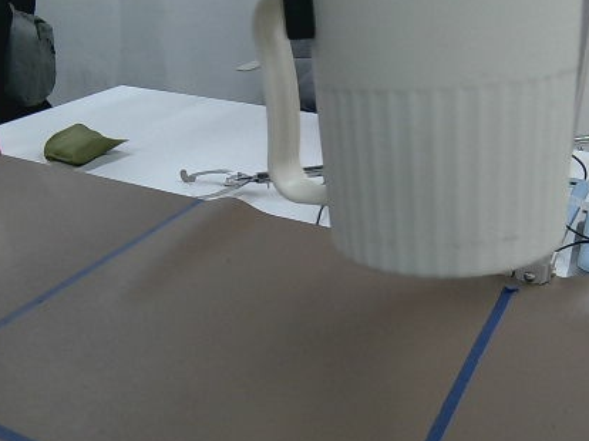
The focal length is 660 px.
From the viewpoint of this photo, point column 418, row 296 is 24 inches away.
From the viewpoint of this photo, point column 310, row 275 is 26 inches away.
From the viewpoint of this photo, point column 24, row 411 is 20 inches away.
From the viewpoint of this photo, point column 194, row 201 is 33 inches away.
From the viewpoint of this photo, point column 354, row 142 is 8 inches away.
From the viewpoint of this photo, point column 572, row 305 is 23 inches away.
